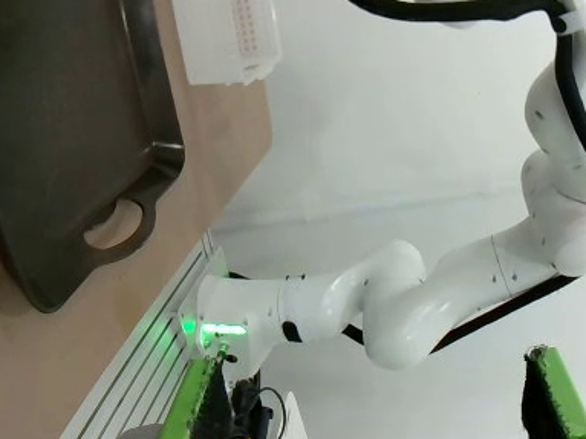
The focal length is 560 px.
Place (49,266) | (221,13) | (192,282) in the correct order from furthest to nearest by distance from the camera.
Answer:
(192,282) > (221,13) > (49,266)

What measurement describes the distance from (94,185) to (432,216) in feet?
4.93

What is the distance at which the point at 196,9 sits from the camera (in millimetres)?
610

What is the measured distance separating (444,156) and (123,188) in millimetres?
1376

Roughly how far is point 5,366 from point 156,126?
298 millimetres

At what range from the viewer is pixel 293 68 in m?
1.68

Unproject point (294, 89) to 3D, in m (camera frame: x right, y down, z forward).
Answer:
(0.001, -0.408, 1.714)

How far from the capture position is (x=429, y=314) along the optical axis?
0.80 metres

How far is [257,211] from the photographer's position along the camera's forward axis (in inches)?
76.14

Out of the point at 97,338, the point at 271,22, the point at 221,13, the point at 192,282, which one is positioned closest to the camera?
the point at 97,338

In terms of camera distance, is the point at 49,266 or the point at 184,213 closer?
the point at 49,266

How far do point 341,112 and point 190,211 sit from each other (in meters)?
1.16

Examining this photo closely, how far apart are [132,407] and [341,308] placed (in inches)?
15.53

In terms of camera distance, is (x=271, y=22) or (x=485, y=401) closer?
(x=271, y=22)

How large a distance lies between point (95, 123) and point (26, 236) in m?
0.14

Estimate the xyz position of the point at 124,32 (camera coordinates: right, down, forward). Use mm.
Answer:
(-166, -177, 500)

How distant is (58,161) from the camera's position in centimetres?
39.7

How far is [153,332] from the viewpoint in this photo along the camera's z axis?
2.701ft

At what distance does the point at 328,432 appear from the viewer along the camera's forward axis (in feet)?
6.92

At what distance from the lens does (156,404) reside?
0.79 m

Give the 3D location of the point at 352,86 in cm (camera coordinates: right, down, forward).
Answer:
(18.0, -41.0, 166.8)

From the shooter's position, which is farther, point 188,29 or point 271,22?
point 271,22

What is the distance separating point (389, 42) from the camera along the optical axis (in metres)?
1.57
